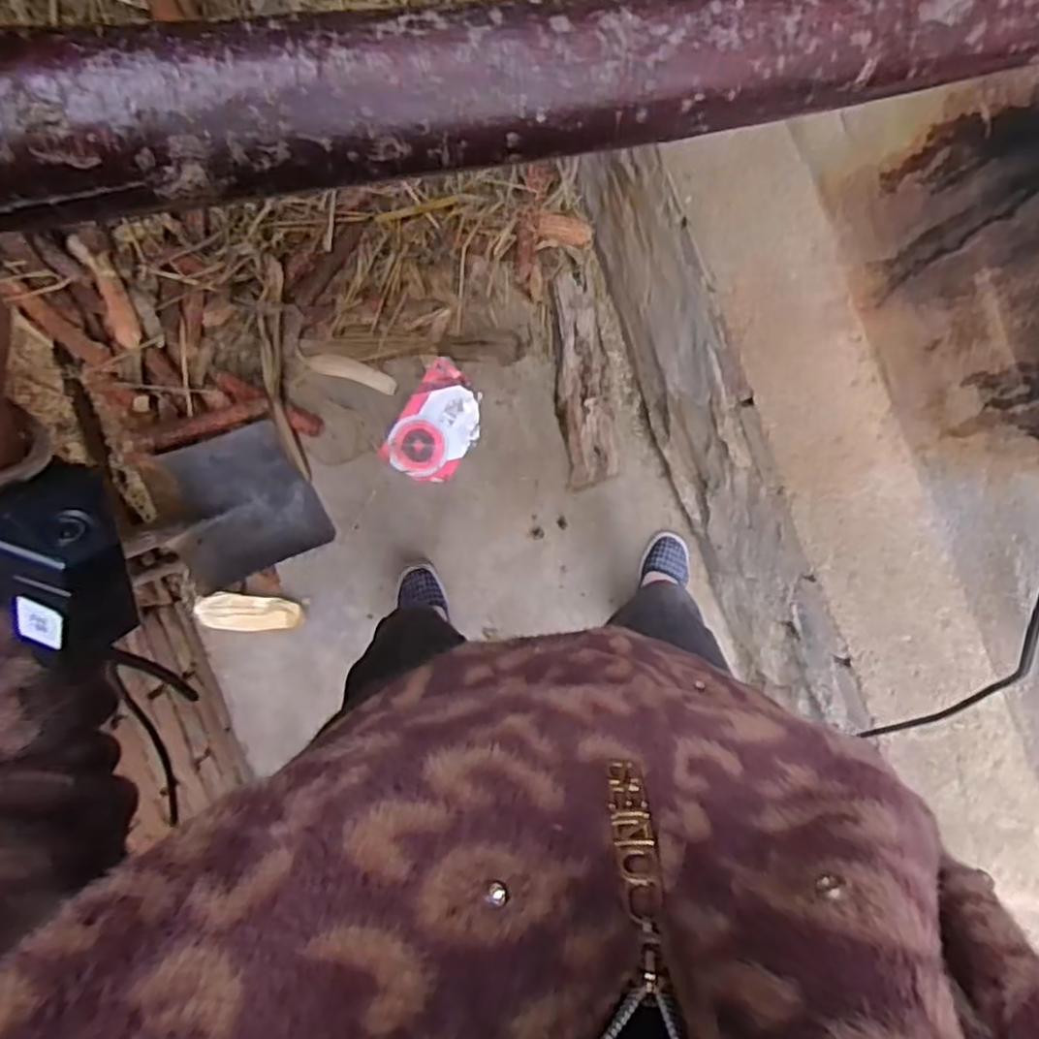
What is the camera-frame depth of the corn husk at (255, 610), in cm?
123.0
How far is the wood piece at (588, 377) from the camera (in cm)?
124.7
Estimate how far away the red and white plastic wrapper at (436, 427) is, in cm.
125.4
